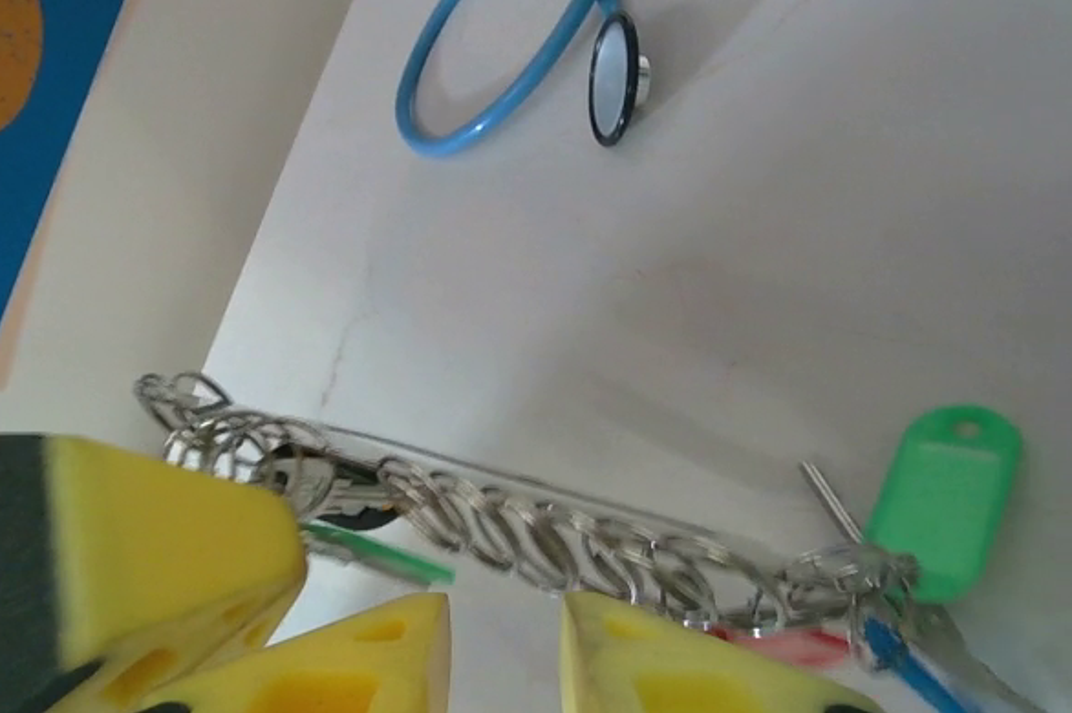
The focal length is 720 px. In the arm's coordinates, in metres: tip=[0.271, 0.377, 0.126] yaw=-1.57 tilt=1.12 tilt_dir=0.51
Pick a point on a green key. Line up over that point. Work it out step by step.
Green key: at (952, 472)
Spot straight below the gripper: (841, 662)
Offset right in the image ≈ 0.031 m
Offset up in the image ≈ 0.038 m
Image right, in the arm's axes = (cos(yaw), sin(yaw)) = (cos(-1.57), sin(-1.57)) = (0.001, -1.000)
Image up, in the arm's axes = (-sin(yaw), cos(yaw)) = (1.000, 0.001)
Move = offset right * image right + offset up * image up = 0.031 * (0.001, -1.000) + 0.038 * (1.000, 0.001) = (0.038, -0.031) m
New position = tip + move = (0.271, 0.377) + (0.038, -0.031) = (0.309, 0.346) m
Distance to move = sqrt(0.038^2 + (-0.031)^2) = 0.049 m
Lined up before moving (within 0.02 m)? 0.049 >= 0.02, so no
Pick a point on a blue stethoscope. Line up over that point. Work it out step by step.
Blue stethoscope: at (619, 70)
Spot straight below the gripper: (841, 662)
Offset right in the image ≈ -0.035 m
Offset up in the image ≈ 0.198 m
Image right, in the arm's axes = (cos(yaw), sin(yaw)) = (cos(-1.57), sin(-1.57)) = (0.001, -1.000)
Image up, in the arm's axes = (-sin(yaw), cos(yaw)) = (1.000, 0.001)
Move = offset right * image right + offset up * image up = -0.035 * (0.001, -1.000) + 0.198 * (1.000, 0.001) = (0.198, 0.035) m
New position = tip + move = (0.271, 0.377) + (0.198, 0.035) = (0.469, 0.412) m
Distance to move = sqrt(0.198^2 + 0.035^2) = 0.201 m
Lined up before moving (within 0.02 m)? 0.201 >= 0.02, so no
